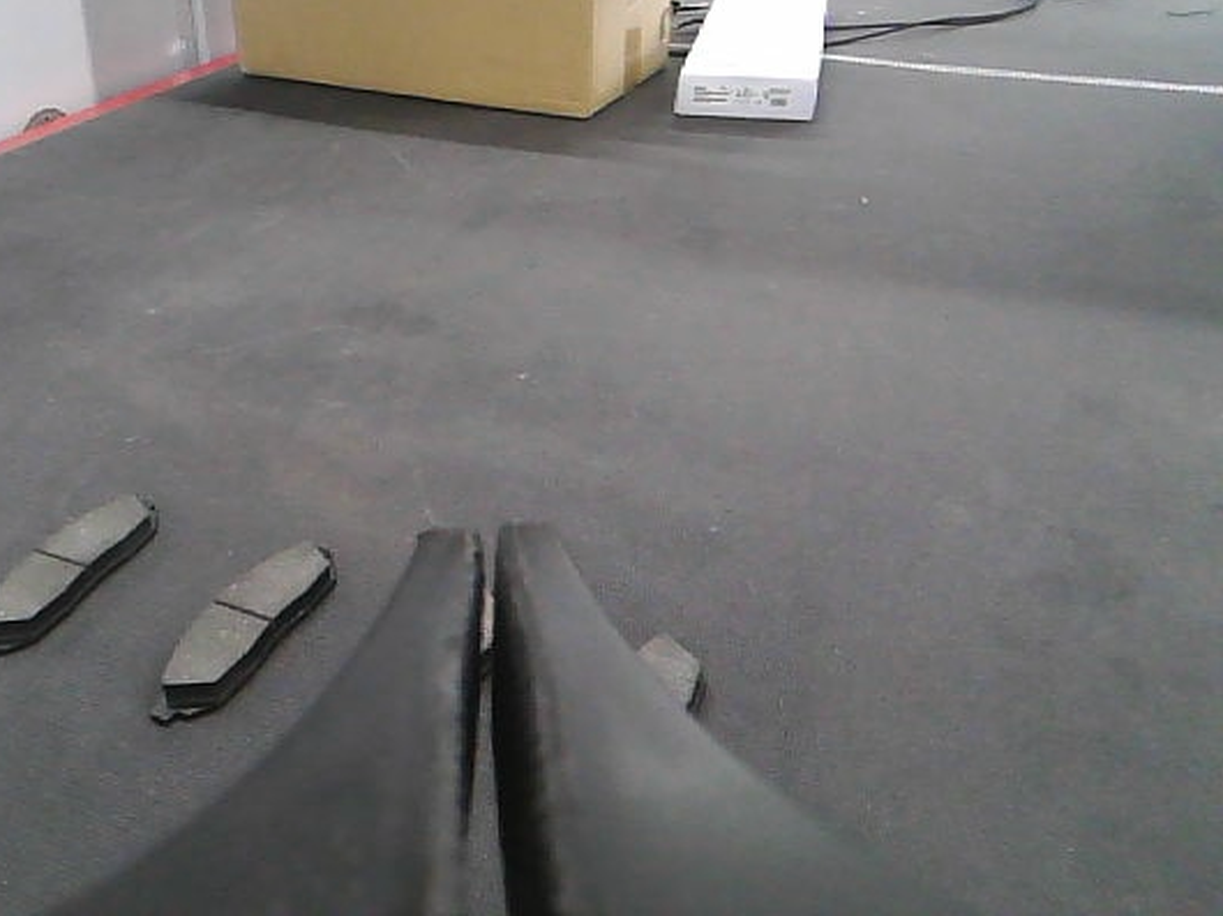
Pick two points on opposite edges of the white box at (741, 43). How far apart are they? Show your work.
Physical size: about 13.9 cm
Edge pixels: (694, 41), (823, 49)
Size in the image = sqrt((823 - 694)^2 + (49 - 41)^2) = 129 px
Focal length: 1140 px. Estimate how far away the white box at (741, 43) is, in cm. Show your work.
Depth = focal length * physical size / size in the image = 1140 * 13.9 / 129 = 122.8 cm
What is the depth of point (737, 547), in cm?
55.6
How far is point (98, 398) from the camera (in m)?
0.698
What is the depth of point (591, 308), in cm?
79.7
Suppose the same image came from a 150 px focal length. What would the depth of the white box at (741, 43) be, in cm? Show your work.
Depth = focal length * physical size / size in the image = 150 * 13.9 / 129 = 16.2 cm
